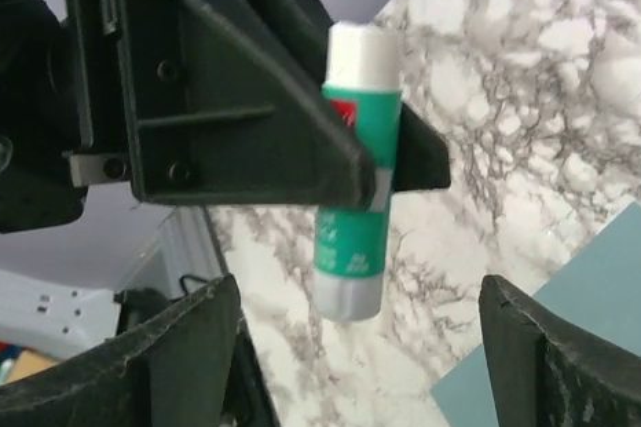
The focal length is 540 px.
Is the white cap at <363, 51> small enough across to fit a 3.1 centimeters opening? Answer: yes
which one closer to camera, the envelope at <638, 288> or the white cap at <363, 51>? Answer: the white cap
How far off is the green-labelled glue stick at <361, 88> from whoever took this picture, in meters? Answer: 0.122 meters
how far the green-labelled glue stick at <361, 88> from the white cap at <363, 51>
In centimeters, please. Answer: 0.8 centimeters
